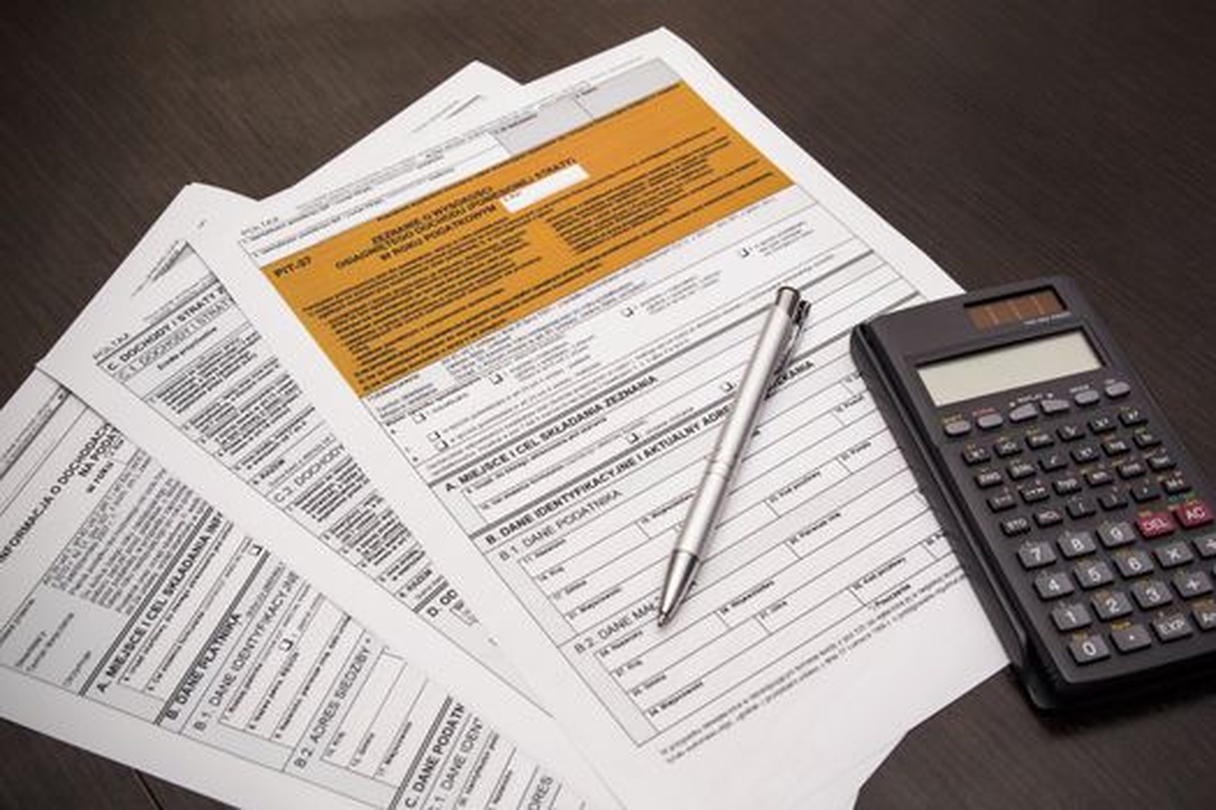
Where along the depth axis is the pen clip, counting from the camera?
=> About 0.631 m.
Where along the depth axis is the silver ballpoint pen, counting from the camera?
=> About 0.593 m.
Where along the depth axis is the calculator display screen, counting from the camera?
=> About 0.599 m.
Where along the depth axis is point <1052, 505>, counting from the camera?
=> About 0.566 m.
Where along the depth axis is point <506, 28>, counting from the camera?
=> About 0.733 m.
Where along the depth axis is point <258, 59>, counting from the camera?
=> About 0.724 m.
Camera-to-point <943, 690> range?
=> About 0.555 m.
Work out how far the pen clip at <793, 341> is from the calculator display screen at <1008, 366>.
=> About 0.079 m.
